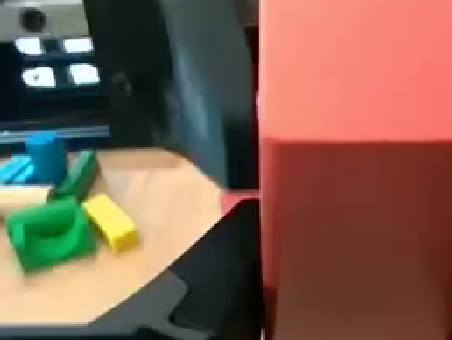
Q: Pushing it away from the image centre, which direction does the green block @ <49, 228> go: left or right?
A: left
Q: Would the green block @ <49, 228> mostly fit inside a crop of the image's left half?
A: yes
